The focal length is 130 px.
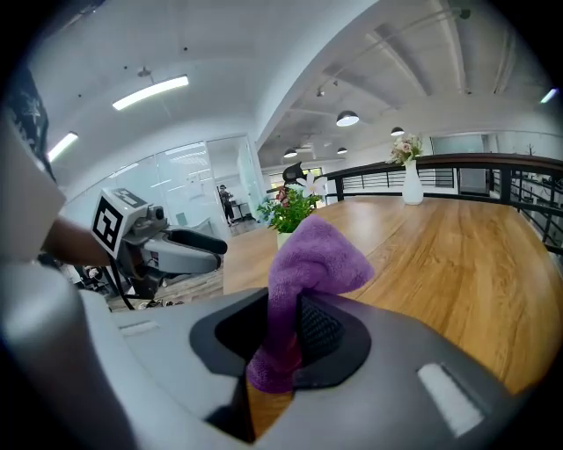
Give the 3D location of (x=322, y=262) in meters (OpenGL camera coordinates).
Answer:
(0.030, -0.030, -0.096)

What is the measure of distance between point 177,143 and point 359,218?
11.442ft

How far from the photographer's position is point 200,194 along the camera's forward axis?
253.0 cm

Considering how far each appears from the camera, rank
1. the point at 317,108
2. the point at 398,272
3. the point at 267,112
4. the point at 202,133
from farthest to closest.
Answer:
the point at 317,108 → the point at 202,133 → the point at 267,112 → the point at 398,272

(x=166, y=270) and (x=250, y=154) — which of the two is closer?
(x=166, y=270)

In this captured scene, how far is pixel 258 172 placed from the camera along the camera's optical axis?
296.9cm

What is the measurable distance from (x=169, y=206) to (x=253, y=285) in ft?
10.209

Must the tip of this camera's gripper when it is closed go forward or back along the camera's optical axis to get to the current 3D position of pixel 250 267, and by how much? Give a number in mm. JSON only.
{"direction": "forward", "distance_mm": 247}

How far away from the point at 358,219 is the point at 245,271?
1.503ft

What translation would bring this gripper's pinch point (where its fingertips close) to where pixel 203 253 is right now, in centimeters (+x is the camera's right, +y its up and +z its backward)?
(-7.9, 2.0, -2.3)

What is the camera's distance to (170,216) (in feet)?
7.588

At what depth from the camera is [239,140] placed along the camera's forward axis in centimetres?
278.0

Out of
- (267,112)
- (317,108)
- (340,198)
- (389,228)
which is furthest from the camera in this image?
(317,108)

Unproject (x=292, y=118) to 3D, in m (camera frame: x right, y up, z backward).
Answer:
(0.332, 3.674, -3.953)

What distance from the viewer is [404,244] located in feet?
0.842

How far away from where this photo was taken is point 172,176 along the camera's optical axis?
223.9cm

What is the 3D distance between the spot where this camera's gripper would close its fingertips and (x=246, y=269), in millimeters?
269

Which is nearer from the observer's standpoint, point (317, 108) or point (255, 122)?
point (255, 122)

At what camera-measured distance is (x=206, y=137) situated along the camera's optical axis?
237.0 centimetres

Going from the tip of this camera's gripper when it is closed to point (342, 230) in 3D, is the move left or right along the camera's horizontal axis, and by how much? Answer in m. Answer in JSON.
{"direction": "right", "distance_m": 0.210}

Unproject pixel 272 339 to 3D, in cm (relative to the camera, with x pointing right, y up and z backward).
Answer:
(-0.9, -9.7, -8.8)

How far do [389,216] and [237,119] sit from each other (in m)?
3.508

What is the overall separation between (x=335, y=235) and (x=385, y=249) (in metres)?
0.269

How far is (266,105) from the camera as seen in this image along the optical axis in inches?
76.01

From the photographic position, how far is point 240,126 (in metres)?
2.605

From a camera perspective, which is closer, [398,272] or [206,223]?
[398,272]

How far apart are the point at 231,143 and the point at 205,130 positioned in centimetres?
68.1
